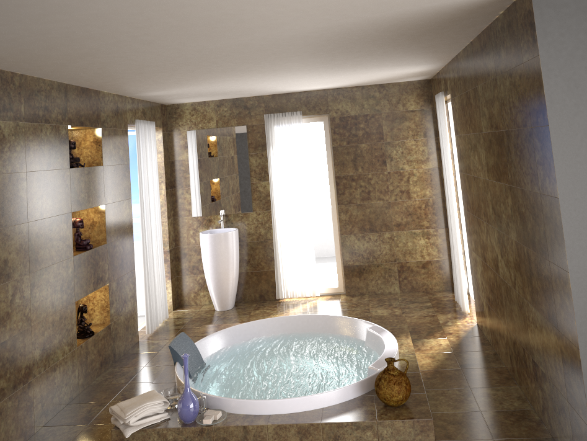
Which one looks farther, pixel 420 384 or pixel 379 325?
pixel 379 325

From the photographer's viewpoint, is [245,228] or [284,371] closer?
[284,371]

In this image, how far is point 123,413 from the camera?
3755mm

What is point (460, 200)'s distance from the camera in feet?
20.4

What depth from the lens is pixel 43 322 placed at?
418 centimetres

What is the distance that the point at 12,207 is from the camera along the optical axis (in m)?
3.76

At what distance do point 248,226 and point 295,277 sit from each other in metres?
0.84

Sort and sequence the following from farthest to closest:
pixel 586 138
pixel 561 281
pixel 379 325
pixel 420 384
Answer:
pixel 379 325 > pixel 420 384 > pixel 561 281 > pixel 586 138

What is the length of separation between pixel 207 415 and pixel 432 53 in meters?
3.18

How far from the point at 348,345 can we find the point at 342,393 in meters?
1.14

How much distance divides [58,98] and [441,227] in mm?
4426

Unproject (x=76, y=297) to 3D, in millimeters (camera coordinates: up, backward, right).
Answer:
(-600, -4636, -1764)

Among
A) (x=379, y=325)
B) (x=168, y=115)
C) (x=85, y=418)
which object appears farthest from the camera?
(x=168, y=115)

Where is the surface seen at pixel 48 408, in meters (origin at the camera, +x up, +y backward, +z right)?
(-1.30, -4.28, -1.76)

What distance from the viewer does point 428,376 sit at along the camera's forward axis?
4.41 meters

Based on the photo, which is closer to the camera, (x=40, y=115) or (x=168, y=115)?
(x=40, y=115)

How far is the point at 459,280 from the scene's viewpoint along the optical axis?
230 inches

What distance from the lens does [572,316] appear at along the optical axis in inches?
109

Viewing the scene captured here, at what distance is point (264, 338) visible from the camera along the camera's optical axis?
5.31 meters

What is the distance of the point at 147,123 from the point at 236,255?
6.08 ft

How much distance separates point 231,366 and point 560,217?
296 centimetres

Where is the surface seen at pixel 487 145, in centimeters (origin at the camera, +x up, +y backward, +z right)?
(55, -395, 144)

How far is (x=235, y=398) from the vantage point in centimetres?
415
